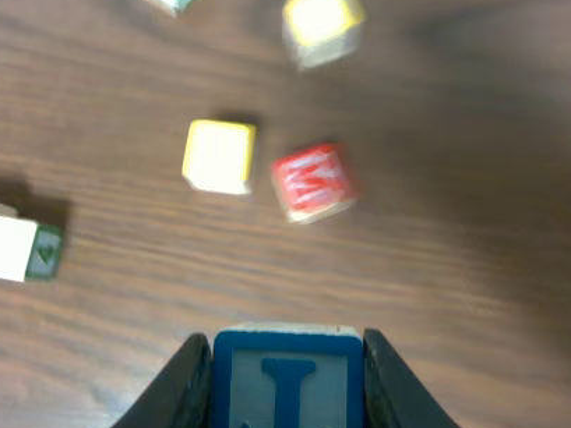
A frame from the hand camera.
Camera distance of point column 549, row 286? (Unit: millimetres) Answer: It's about 252 millimetres away.
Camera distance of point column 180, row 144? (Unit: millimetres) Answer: It's about 270 millimetres away.
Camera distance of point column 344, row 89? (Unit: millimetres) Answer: It's about 275 millimetres away.
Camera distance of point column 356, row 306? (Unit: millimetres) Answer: It's about 251 millimetres away.
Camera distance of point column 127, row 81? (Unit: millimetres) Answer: It's about 277 millimetres away.
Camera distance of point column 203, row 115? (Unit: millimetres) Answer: It's about 273 millimetres away.
